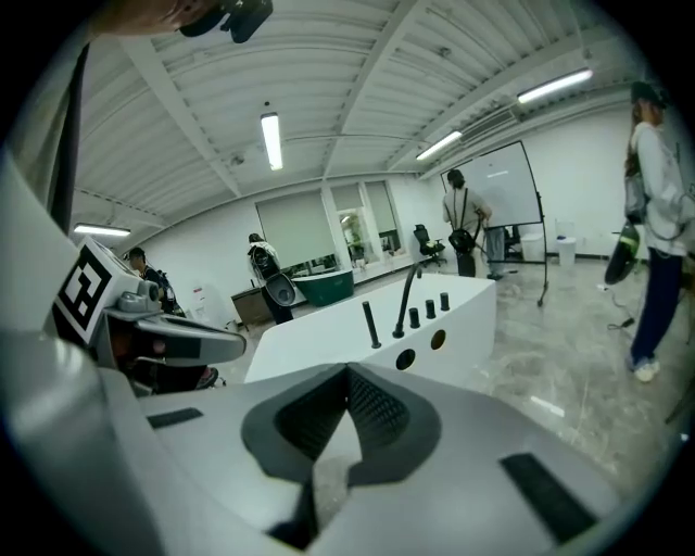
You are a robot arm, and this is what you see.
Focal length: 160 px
Guess how far point column 227, row 241 is from the lens. (in feet) Tell me briefly. 9.6 feet from the camera.
Give me the depth of point column 288, row 262. (in feet) Tell me briefly. Approximately 11.5 feet.
I want to know how far point column 400, row 224 is from the camera. (in feet) Tell me briefly. 13.6 feet or so.
please estimate depth for point column 229, row 201
(in feet) Tell me briefly. Depth: 8.9 feet.
Which one's further back, point column 397, row 368 or point column 338, row 253? Tell me briefly. Point column 338, row 253 is farther.
At what distance from the camera does point column 230, row 200 appear, in feet? Tell me briefly. 8.9 feet or so.
What's the as-the-crow-flies distance from point column 288, row 262 to point column 400, row 224, in feet? Tell me briefly. Estimated: 9.7 feet.
